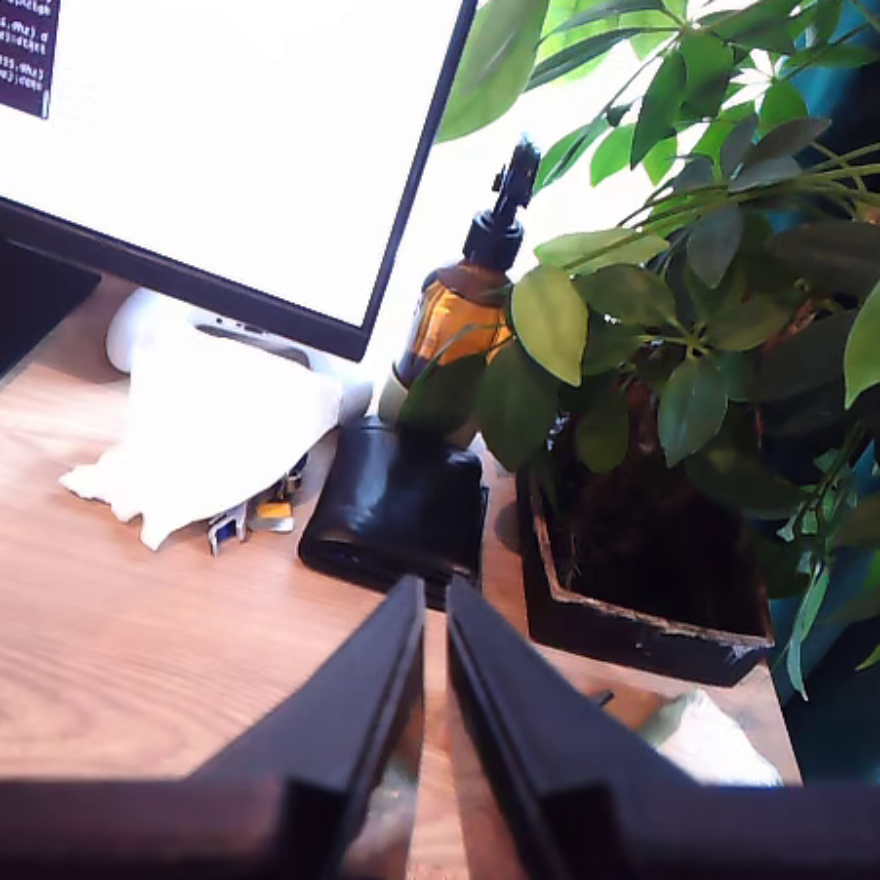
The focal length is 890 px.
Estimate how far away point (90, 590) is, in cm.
40.7
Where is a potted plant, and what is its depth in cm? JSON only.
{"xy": [791, 344], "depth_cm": 33.8}
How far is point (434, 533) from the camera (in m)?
0.465
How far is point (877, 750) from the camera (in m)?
0.644
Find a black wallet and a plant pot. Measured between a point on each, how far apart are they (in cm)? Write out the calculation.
Black wallet: pixel (400, 508), depth: about 47.2 cm
Plant pot: pixel (717, 650), depth: about 44.7 cm
Gap across the image: about 17.3 cm
Depth gap = 47.2 - 44.7 = 2.5 cm
Total distance = sqrt(gap across the image^2 + depth gap^2) = sqrt(17.3^2 + 2.5^2) = 17.5 cm
